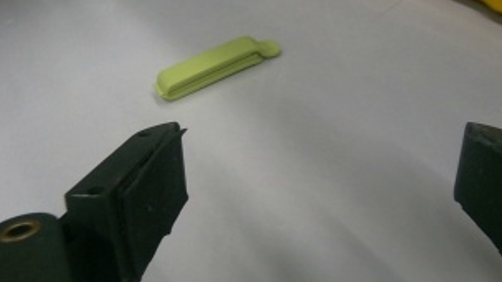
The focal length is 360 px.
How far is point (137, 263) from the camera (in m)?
0.07
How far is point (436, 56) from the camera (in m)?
0.19
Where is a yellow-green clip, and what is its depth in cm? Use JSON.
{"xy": [189, 76], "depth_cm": 17.4}
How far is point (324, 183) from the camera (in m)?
0.14
